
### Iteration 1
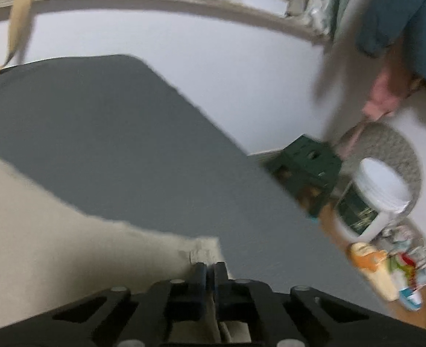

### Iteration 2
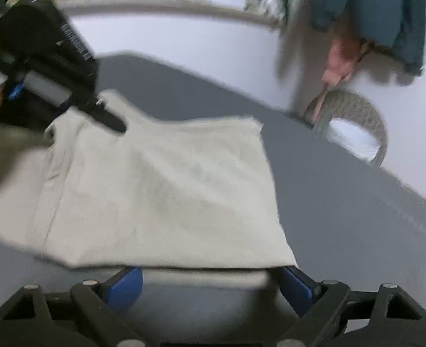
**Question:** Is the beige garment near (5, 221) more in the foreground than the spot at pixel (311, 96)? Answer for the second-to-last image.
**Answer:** Yes.

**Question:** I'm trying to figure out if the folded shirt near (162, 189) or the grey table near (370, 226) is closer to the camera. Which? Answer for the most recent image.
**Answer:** The folded shirt.

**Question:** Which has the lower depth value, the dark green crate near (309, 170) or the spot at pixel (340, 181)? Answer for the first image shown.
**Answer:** The dark green crate near (309, 170).

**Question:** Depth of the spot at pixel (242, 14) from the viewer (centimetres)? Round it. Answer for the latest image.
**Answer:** About 84 cm.

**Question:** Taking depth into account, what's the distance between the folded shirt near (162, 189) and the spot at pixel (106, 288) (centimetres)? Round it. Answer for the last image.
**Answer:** About 10 cm.

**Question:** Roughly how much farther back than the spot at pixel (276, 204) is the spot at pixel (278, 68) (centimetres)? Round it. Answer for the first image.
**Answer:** About 59 cm.

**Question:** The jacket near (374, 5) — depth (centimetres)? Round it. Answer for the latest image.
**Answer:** About 72 cm.

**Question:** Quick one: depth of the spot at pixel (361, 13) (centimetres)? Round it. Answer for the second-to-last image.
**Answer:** About 85 cm.

